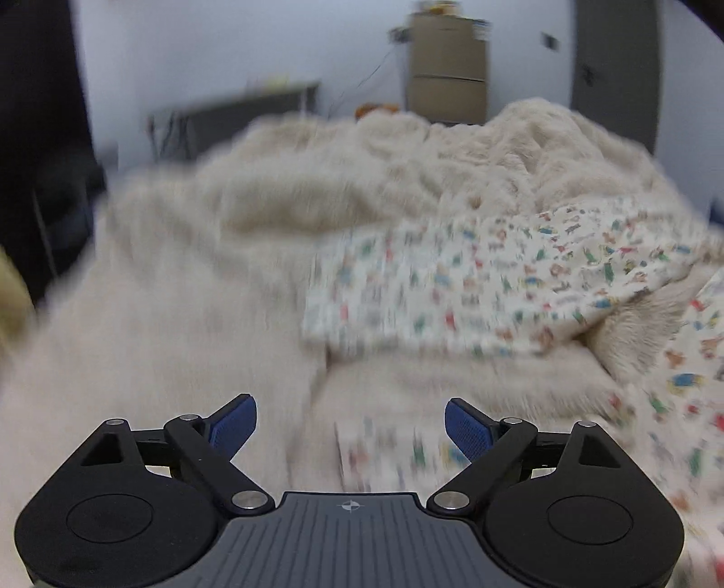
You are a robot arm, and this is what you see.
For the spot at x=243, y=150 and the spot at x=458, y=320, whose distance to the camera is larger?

The spot at x=243, y=150

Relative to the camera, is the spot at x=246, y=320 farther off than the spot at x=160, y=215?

No

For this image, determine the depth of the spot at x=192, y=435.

Roughly 8.5 centimetres

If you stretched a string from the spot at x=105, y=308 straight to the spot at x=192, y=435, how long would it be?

Roughly 47.0 centimetres

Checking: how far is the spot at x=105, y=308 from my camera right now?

Roughly 41.7 centimetres

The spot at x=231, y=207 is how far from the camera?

Roughly 49.7 centimetres

